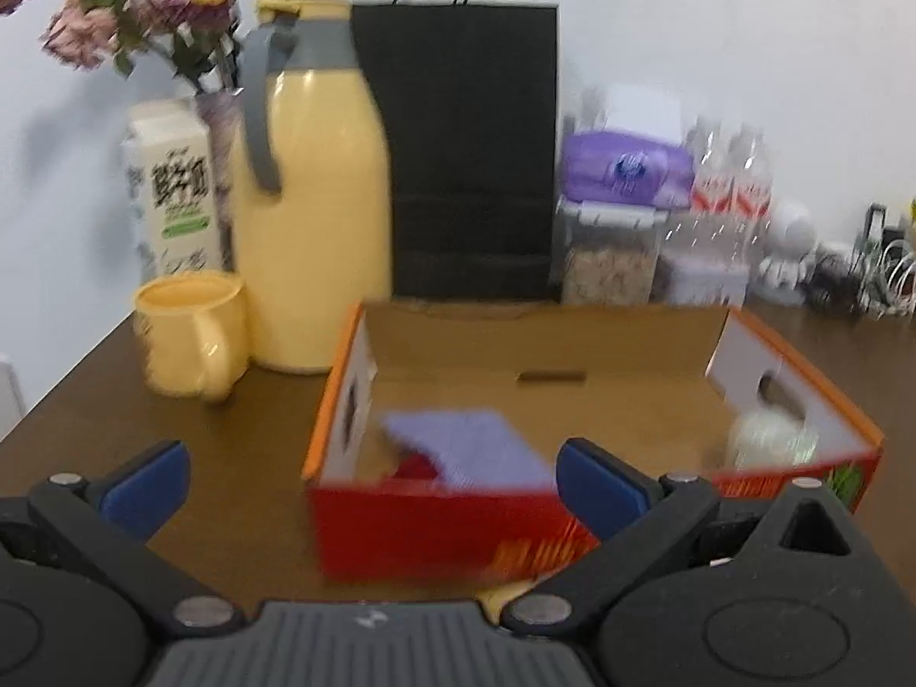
foreground pick, the pale green pack at (769, 438) vs the black paper bag at (472, 148): pale green pack
foreground pick, the yellow jug at (310, 218) vs the purple tissue pack at (626, 167): yellow jug
foreground pick, the milk carton at (174, 194) vs the lilac cloth at (464, 442): lilac cloth
the yellow mug at (190, 333) z distance from camera (metres): 0.43
Euclidean distance the purple tissue pack at (626, 167) to the pale green pack at (769, 438) (metres): 0.32
